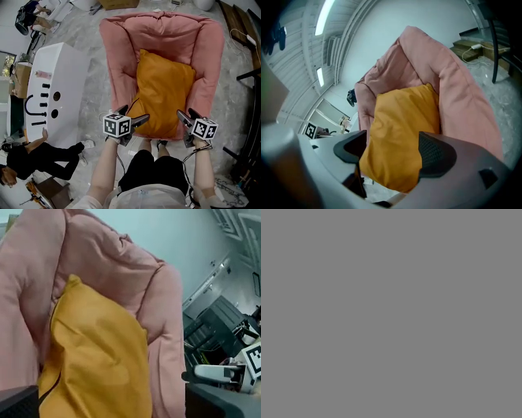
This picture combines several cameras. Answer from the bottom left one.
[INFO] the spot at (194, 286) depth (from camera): 2.94 meters
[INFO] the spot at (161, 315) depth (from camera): 0.48 meters
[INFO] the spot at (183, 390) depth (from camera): 0.35 meters
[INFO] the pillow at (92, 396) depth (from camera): 0.17 meters
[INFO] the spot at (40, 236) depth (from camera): 0.20 meters
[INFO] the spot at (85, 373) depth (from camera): 0.18 meters
